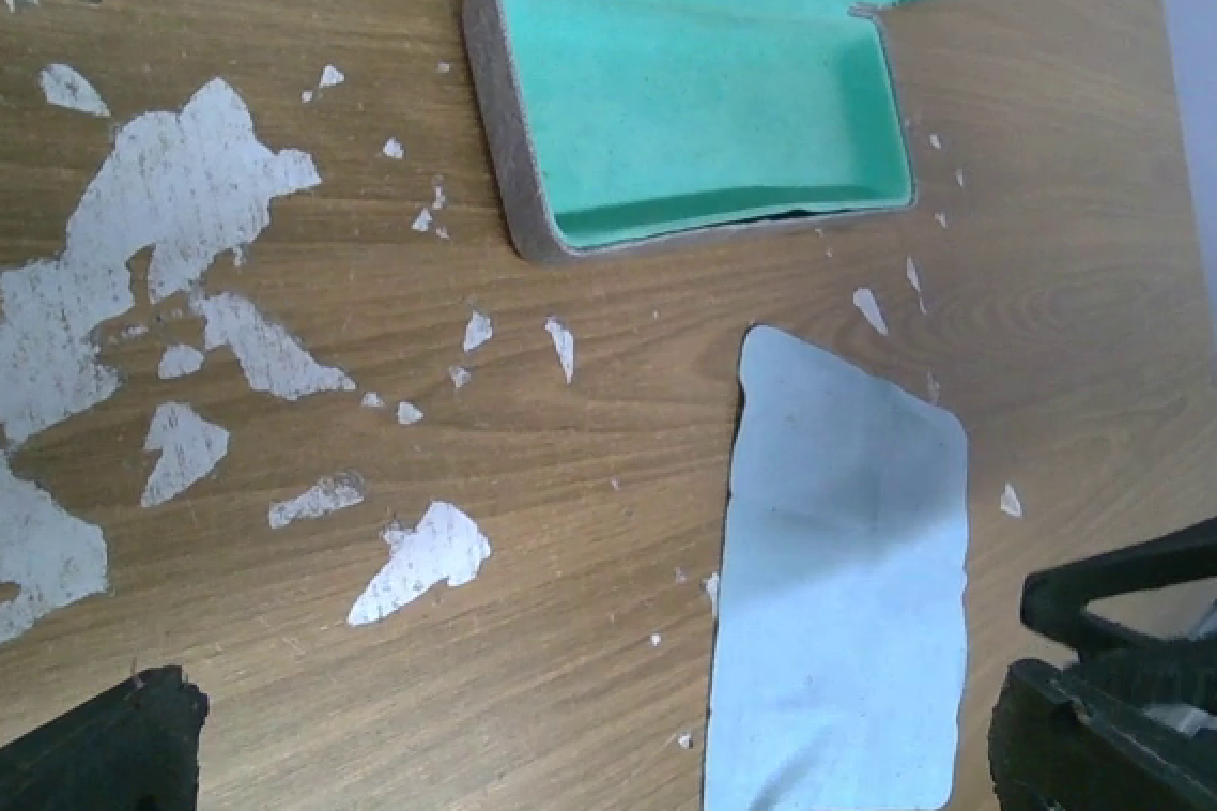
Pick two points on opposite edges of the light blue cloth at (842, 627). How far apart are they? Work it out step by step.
Real size ≈ 13.8 cm
Edges: (827, 810), (864, 373)
Size in pixels = √((864 − 827)² + (810 − 373)²) = 439 px
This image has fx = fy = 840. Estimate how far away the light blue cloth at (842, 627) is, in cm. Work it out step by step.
Depth = focal length × real size ÷ size in pixels = 840 × 13.8 ÷ 439 = 26.4 cm
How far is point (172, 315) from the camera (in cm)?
14.6
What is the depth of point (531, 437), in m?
0.19
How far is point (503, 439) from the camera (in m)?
0.19
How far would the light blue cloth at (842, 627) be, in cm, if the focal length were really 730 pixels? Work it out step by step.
Depth = focal length × real size ÷ size in pixels = 730 × 13.8 ÷ 439 = 22.9 cm
